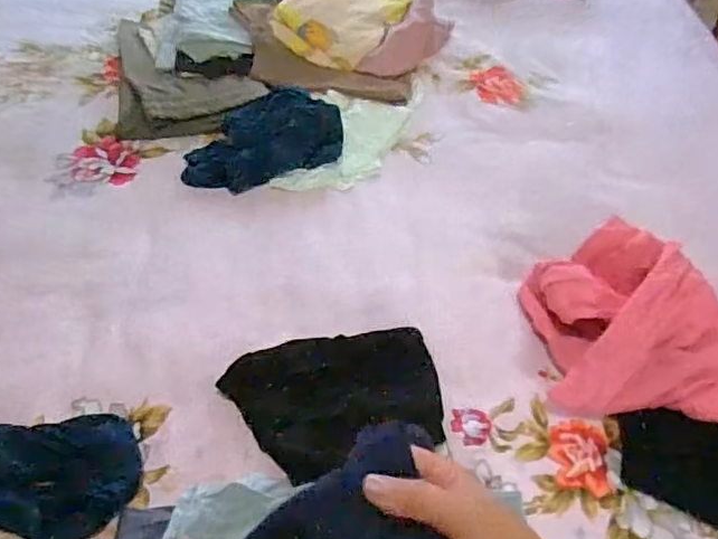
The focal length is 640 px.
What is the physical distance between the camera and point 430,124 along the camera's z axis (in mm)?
1029

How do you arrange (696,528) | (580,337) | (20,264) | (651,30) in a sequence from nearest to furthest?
(696,528)
(580,337)
(20,264)
(651,30)

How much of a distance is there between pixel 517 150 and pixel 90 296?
66.8 centimetres

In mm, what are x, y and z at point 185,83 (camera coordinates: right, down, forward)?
(-292, -312, 1063)

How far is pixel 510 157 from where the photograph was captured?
3.291 feet

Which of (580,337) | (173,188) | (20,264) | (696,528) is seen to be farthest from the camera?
(173,188)

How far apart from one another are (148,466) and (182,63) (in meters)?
0.720

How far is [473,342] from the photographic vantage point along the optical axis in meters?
0.739

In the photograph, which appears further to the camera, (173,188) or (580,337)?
(173,188)

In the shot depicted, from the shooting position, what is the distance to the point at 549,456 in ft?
2.177

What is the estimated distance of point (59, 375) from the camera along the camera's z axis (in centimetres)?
69.6

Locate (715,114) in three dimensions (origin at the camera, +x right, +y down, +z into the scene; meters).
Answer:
(0.590, -0.257, 1.089)

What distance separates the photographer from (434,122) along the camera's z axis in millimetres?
1032

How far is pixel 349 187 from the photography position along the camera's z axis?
0.940 m

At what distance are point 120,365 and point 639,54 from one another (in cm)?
111.1

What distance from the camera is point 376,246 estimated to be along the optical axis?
841mm

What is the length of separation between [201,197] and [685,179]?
2.380 ft

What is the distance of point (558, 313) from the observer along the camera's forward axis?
73.3 centimetres

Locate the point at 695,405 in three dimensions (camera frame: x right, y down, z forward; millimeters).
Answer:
(347, 141, 676)

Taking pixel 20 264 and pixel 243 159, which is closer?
pixel 20 264

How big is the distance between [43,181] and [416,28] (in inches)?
26.79

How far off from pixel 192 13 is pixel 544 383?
34.92 inches

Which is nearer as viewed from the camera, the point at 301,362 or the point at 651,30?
the point at 301,362
